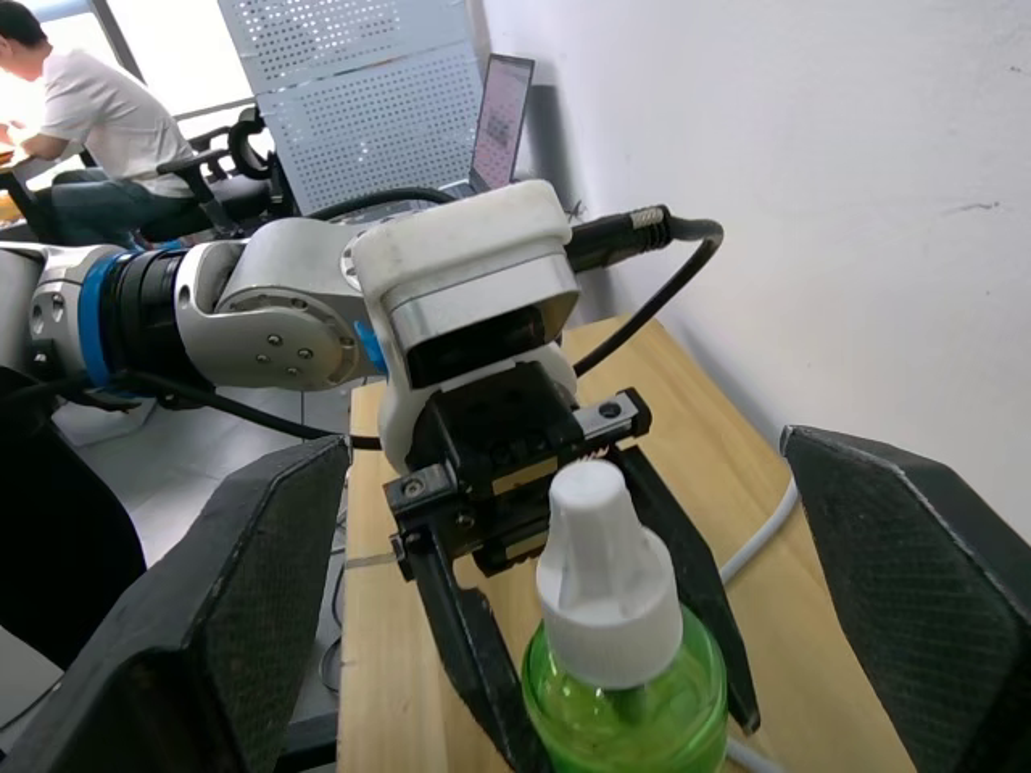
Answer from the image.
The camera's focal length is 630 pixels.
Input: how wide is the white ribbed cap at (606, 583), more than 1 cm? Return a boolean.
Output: true
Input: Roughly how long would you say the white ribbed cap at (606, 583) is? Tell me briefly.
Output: From one end to the other, the white ribbed cap at (606, 583) is roughly 4.4 cm.
